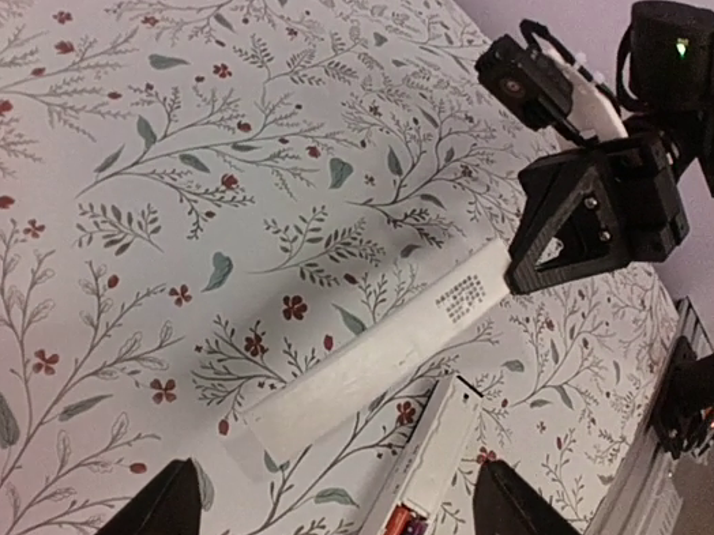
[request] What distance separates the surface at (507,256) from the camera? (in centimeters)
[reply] 22.9 centimeters
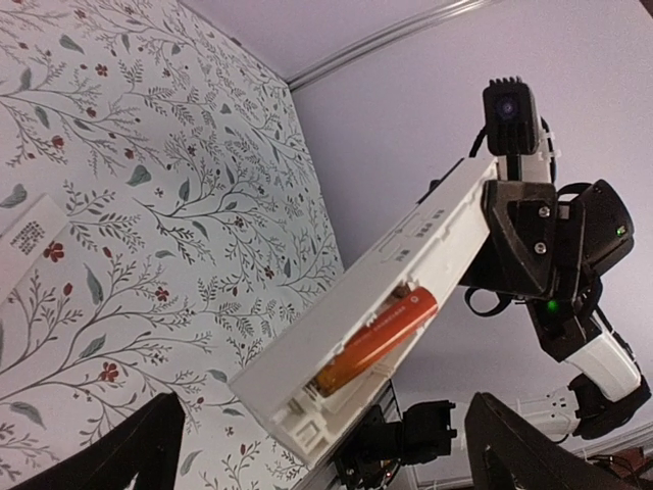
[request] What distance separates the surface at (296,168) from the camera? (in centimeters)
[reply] 64.2 centimeters
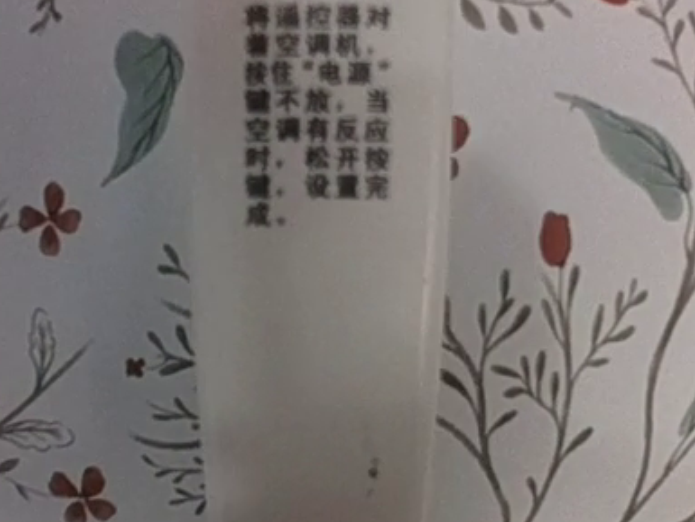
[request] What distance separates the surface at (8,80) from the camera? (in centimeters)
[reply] 10.2 centimeters
